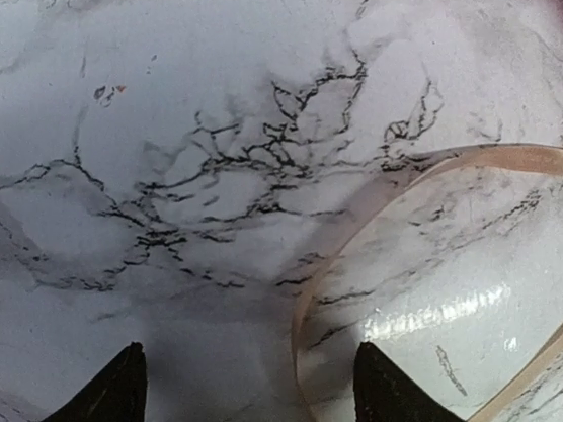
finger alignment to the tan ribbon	9.1 cm to the right, 5.7 cm up
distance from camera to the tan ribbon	9.5 cm
